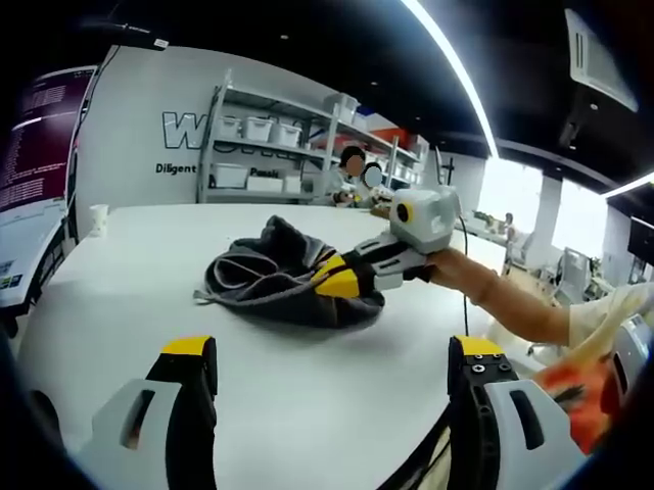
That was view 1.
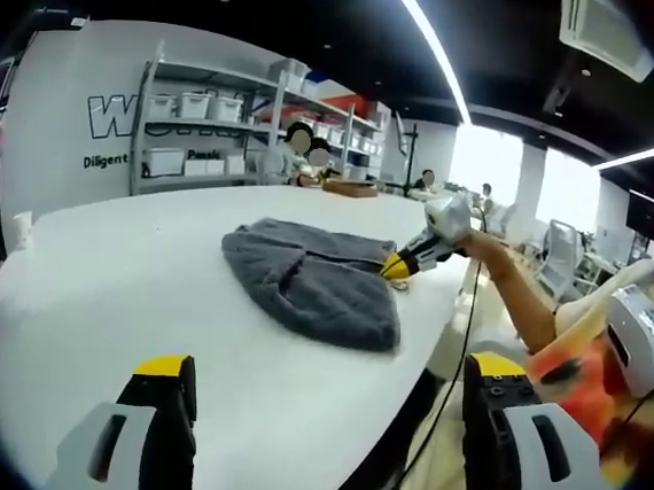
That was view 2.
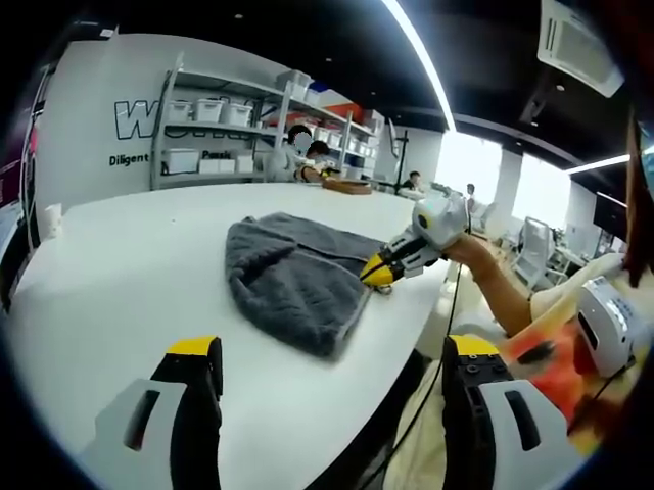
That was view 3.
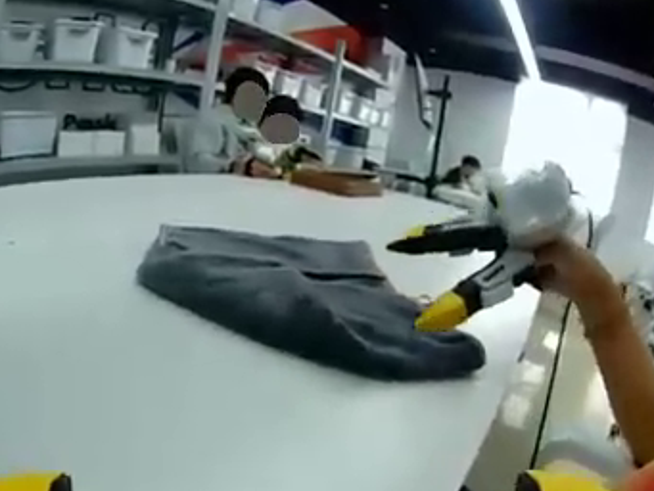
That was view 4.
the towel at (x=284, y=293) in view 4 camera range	38.4 cm
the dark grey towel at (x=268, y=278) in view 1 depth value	29.2 cm
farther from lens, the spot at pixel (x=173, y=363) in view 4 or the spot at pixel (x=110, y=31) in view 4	the spot at pixel (x=110, y=31) in view 4
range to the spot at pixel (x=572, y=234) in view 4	36.2 cm
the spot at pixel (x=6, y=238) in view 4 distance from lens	47.8 cm
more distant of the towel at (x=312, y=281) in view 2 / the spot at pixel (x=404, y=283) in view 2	the spot at pixel (x=404, y=283) in view 2
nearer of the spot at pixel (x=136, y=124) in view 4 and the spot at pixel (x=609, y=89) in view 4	the spot at pixel (x=136, y=124) in view 4
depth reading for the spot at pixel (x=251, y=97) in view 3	236.4 cm
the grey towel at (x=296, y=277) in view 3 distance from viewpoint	31.5 cm
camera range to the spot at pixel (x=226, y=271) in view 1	31.2 cm
